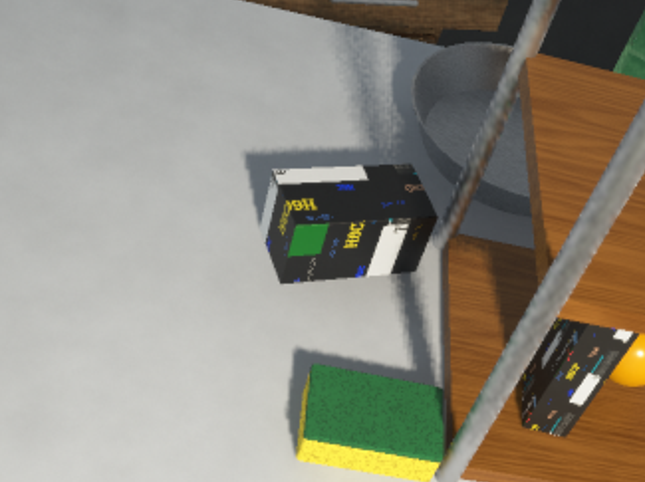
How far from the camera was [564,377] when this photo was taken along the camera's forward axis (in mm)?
756

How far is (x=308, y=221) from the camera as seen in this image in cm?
84.0

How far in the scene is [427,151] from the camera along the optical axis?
1039 mm

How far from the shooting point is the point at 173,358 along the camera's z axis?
805 mm

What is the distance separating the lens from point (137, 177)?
93.5 cm

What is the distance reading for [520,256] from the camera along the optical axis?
94.6cm

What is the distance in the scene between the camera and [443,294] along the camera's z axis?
2.998 ft

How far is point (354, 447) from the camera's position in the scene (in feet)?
2.43

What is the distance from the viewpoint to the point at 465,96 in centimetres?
112.3

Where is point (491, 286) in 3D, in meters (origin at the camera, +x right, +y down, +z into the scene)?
(0.152, 0.041, 0.911)

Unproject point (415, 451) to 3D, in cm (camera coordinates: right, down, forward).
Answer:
(6.9, 15.6, 74.5)
